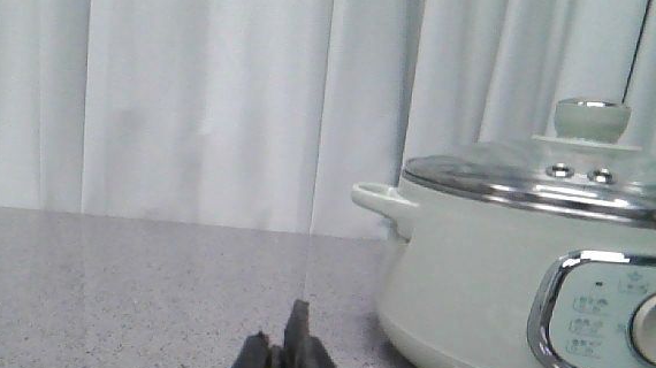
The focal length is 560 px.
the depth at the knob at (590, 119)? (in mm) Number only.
372
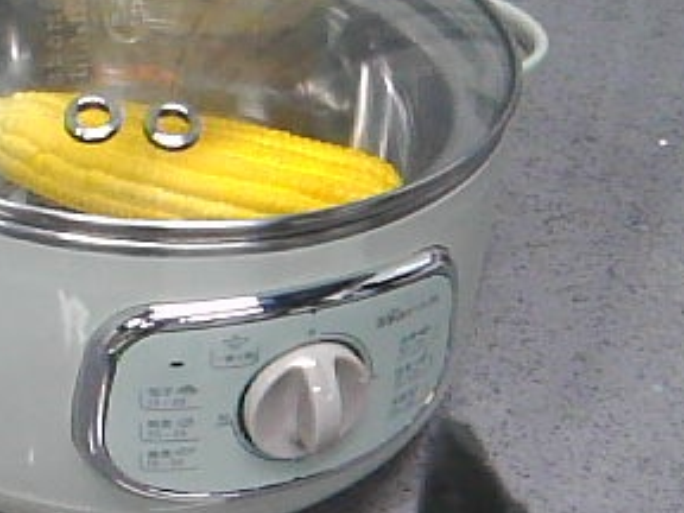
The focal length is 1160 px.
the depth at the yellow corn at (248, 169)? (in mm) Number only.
408
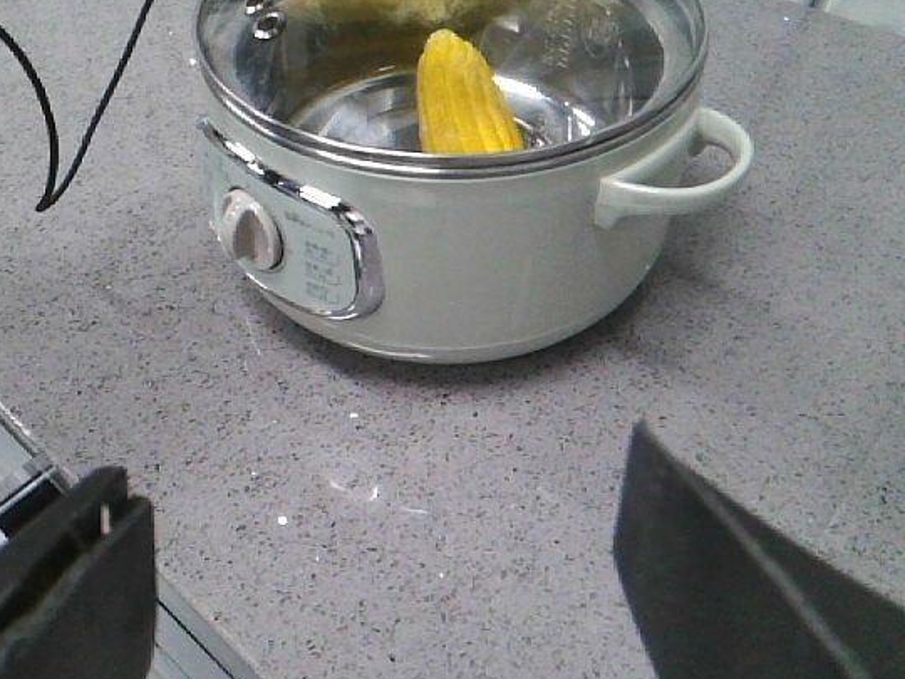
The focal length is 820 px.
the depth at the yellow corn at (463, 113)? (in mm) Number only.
414
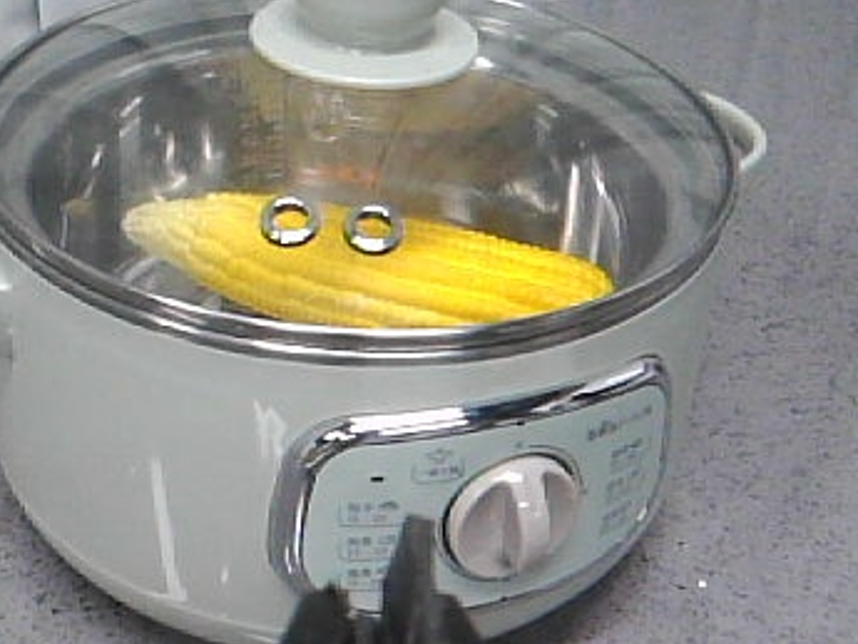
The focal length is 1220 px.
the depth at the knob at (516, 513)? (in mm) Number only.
320
